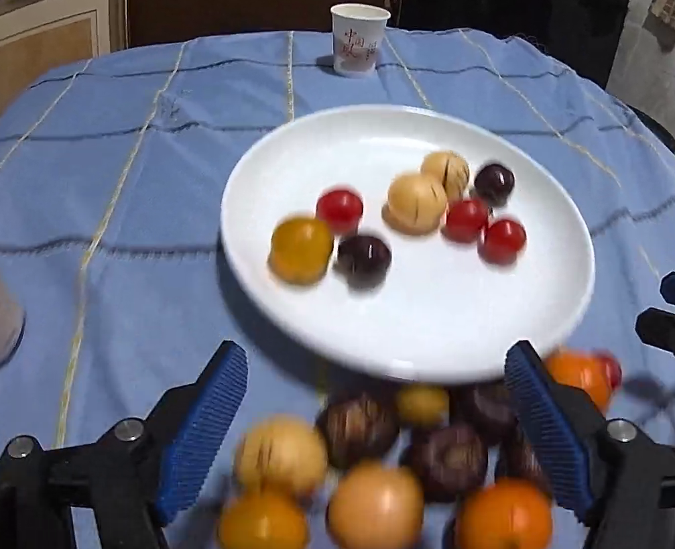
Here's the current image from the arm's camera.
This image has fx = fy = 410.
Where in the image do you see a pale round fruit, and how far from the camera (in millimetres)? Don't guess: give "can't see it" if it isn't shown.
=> (416, 201), 267 millimetres
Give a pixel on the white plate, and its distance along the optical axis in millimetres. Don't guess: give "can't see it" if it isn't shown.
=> (556, 297), 242 millimetres
